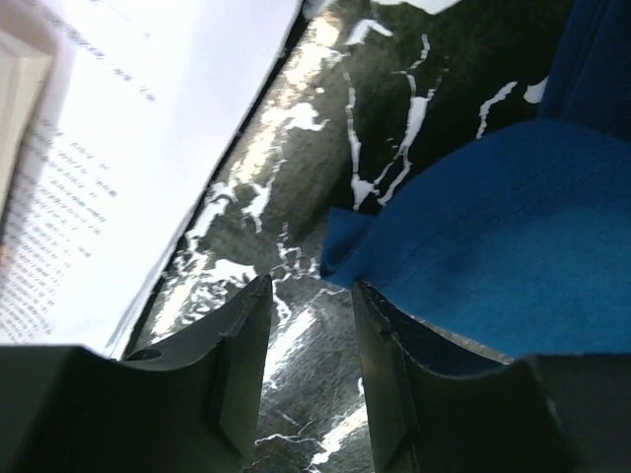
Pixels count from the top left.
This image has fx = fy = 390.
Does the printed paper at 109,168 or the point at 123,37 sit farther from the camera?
The printed paper at 109,168
